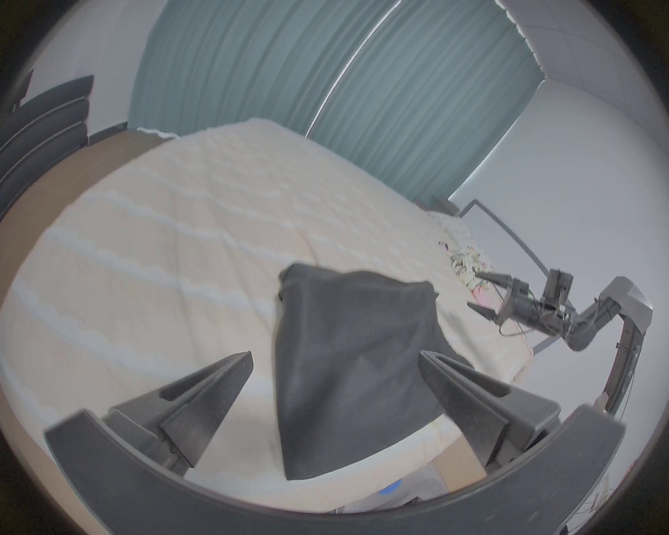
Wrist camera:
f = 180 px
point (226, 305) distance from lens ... 6 in
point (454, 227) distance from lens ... 55 in
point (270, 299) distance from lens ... 7 in
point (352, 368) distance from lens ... 6 in
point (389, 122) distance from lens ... 49 in
